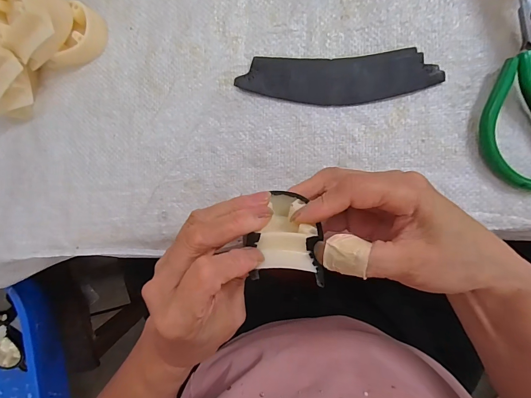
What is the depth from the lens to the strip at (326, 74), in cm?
26.4
